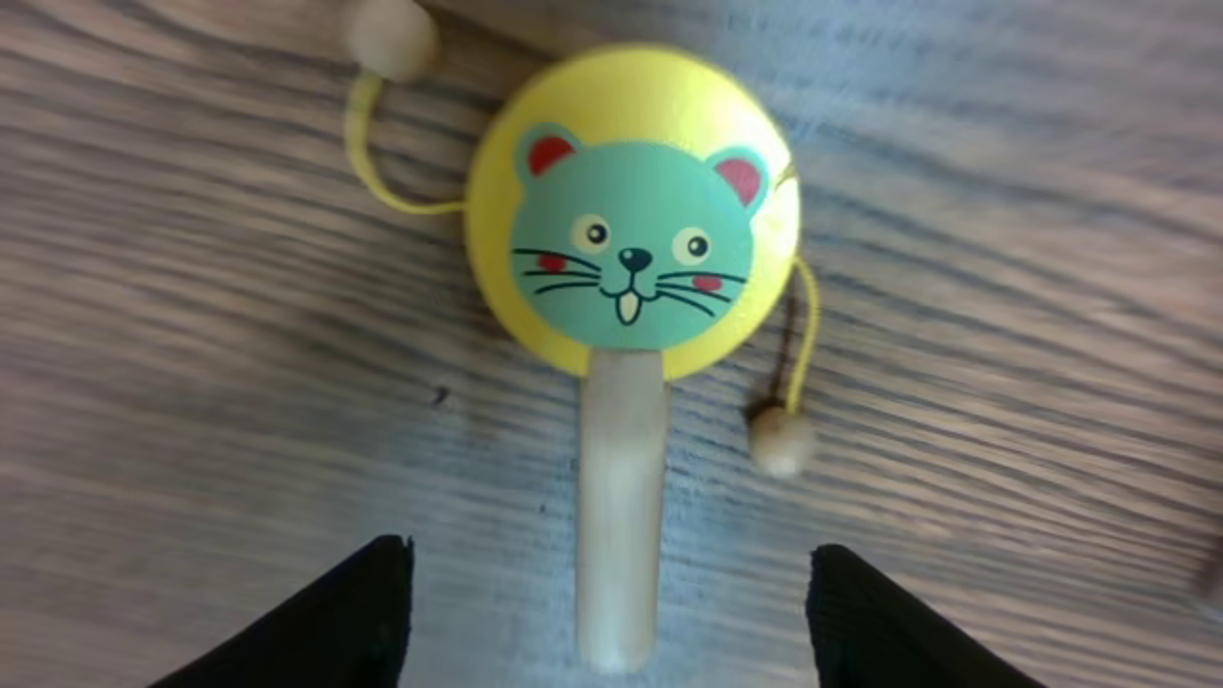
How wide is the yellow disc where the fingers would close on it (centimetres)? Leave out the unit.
5.0
